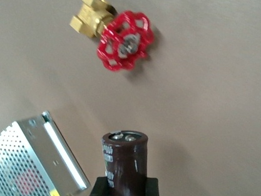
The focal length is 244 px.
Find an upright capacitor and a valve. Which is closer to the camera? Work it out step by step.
Upright capacitor: at (124, 181), depth ≈ 15.0 cm
Valve: at (117, 37), depth ≈ 17.7 cm
Comparison: 15.0 < 17.7
Closer to the camera: upright capacitor
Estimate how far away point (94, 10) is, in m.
0.206
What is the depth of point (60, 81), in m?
0.261
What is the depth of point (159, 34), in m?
0.212
